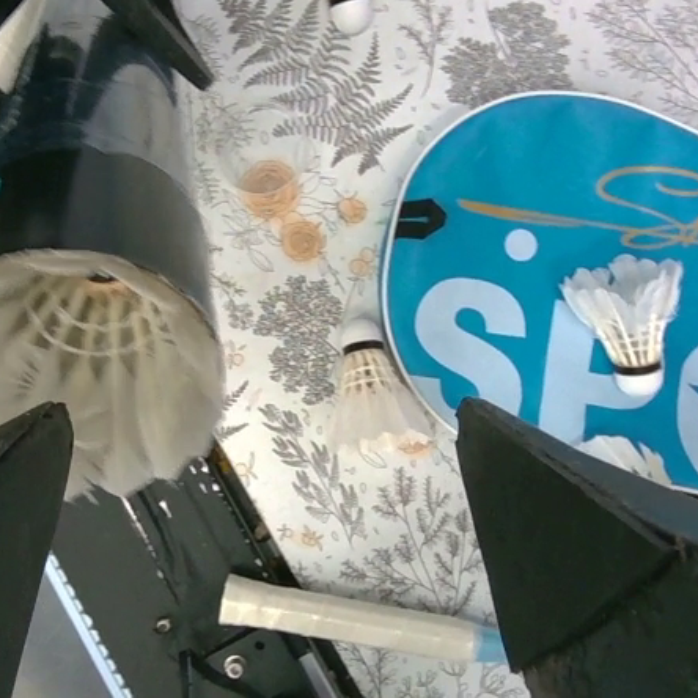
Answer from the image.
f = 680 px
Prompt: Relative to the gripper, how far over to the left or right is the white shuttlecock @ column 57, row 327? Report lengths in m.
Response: 0.046 m left

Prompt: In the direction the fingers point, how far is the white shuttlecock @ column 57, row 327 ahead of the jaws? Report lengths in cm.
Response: 1.7 cm

